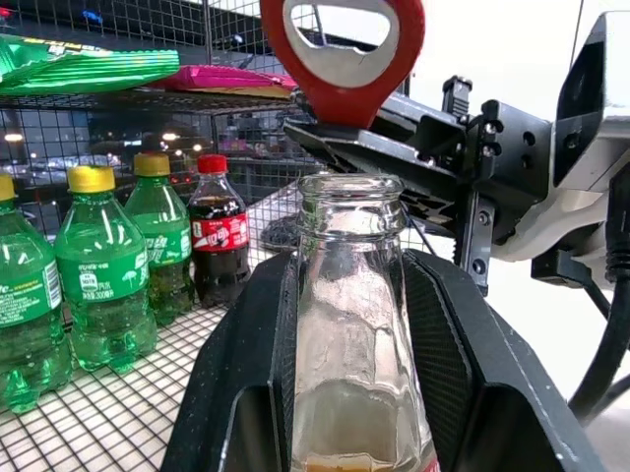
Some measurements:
Question: How far does the camera sit from the red bottle opener seen at (346, 83)?
Answer: 112mm

Question: So how far away from us is the cap seen at (86, 179) in this picture?
Answer: 269mm

Question: Set the gripper width for the cap seen at (86, 179): how wide is it?
Answer: 18mm

